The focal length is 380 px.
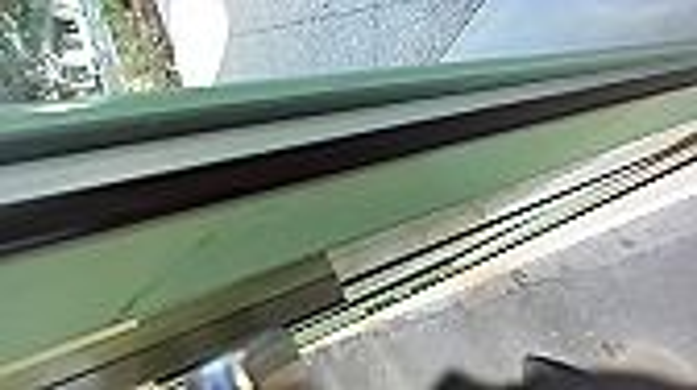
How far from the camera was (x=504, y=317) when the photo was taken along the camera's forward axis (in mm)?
1205

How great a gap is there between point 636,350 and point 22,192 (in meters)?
1.203

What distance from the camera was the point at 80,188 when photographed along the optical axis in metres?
0.126

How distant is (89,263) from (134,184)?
0.034 meters

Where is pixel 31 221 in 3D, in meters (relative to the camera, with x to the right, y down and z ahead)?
(-0.098, 0.008, 0.115)

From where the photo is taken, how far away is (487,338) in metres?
1.268

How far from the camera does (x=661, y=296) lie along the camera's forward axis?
846mm

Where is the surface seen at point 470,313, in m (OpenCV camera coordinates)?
(0.437, 0.419, 1.322)

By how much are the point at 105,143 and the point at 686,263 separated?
1070mm

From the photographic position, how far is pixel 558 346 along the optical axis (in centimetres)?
106.1

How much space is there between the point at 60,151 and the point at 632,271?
111.3 centimetres

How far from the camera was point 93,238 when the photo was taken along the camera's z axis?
0.128 metres

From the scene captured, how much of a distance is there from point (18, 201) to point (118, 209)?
0.026 m

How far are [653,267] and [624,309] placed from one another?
0.126 m

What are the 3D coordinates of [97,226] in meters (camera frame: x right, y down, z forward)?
(-0.084, 0.011, 0.126)

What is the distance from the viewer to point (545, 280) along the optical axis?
3.504ft

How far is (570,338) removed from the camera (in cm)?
102.9

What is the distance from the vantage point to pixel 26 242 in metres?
0.115
